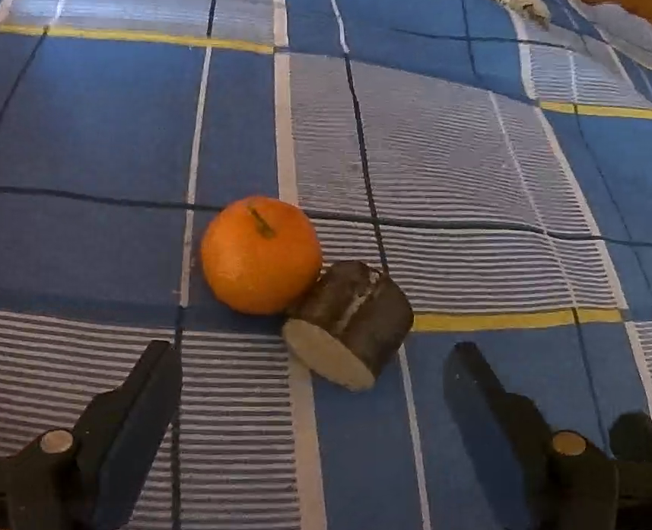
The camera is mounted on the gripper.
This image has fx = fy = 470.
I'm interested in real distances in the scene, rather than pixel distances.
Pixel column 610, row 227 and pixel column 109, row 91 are 0.28 meters apart.
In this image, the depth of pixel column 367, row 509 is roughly 0.14 meters.
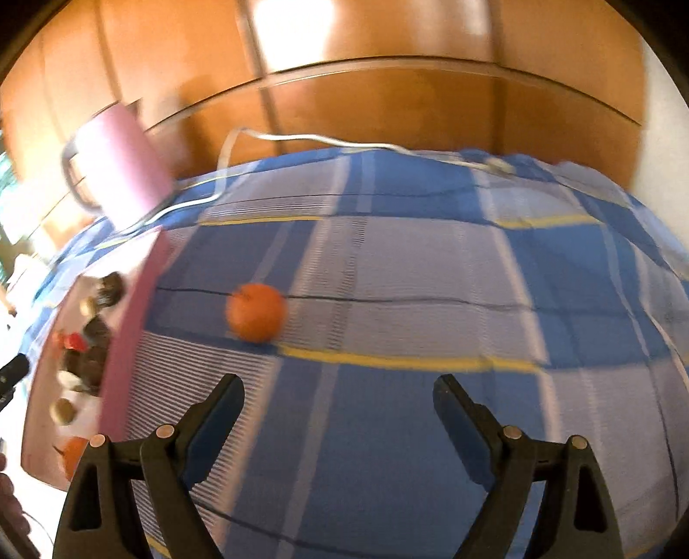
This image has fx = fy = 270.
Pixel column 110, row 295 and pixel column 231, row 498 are 0.25 meters apart.
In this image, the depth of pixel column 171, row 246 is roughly 0.28 meters.
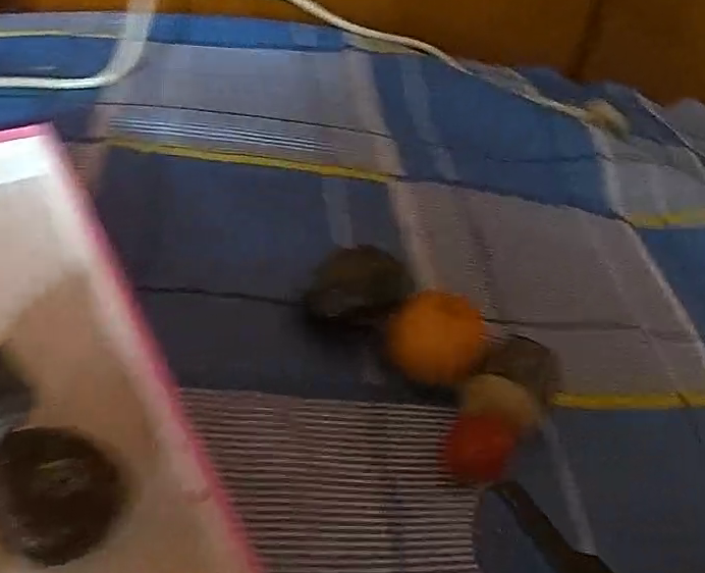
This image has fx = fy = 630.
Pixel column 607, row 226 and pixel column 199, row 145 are 0.27 meters apart.
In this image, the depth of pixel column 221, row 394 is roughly 0.23 meters.
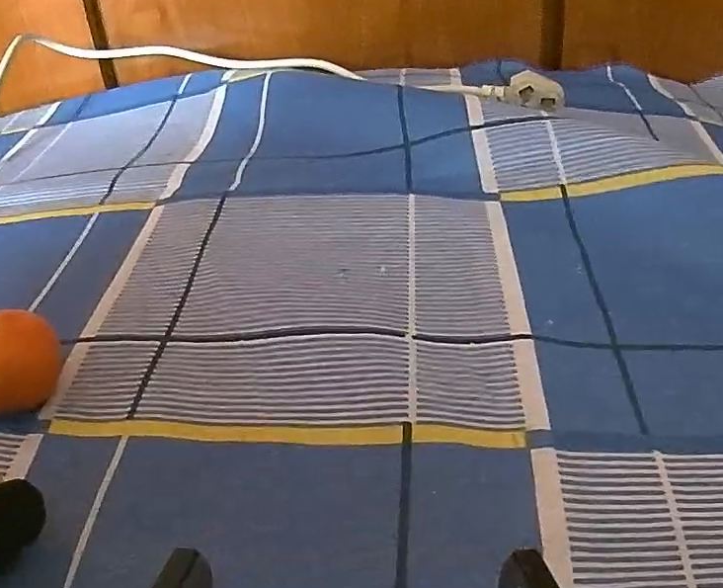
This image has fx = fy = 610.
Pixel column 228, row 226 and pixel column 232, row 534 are 0.17 meters apart.
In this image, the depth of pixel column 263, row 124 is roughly 0.38 meters.
